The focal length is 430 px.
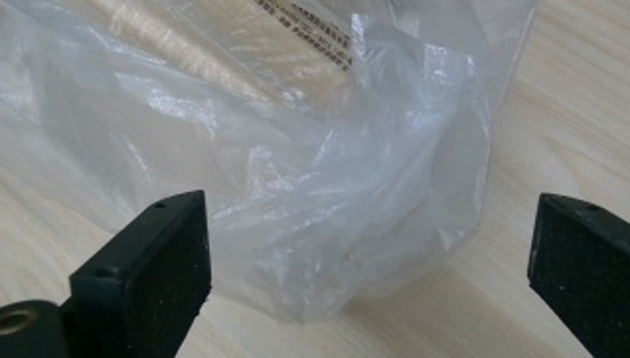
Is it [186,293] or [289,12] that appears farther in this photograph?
[289,12]

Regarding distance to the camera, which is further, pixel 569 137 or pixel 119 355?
pixel 569 137

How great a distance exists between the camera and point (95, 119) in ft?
0.695

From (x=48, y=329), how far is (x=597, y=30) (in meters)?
0.228

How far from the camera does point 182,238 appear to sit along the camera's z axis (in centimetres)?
8.4

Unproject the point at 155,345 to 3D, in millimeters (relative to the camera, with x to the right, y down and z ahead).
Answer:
(-27, 28, 73)

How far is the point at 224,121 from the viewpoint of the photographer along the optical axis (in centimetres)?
19.3

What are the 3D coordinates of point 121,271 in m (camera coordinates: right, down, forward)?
(-0.030, 0.014, 0.066)

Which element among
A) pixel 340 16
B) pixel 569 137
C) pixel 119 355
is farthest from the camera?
pixel 340 16

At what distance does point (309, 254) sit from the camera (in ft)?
0.536

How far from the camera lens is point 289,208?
172 mm

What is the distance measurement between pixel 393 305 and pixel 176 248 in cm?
11.4

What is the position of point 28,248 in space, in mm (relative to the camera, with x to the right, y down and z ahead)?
(-134, 33, 205)

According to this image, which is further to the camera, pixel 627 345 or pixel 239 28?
pixel 239 28

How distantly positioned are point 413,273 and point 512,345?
46mm

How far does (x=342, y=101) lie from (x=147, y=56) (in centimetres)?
9.5

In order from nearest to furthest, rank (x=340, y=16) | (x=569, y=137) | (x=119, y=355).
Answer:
1. (x=119, y=355)
2. (x=569, y=137)
3. (x=340, y=16)

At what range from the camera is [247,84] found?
0.208 m

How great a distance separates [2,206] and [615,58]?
0.964 ft

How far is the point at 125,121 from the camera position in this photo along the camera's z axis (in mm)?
207

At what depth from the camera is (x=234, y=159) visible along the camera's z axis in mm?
190

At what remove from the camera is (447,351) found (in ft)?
0.537

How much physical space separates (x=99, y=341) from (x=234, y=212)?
0.116 metres
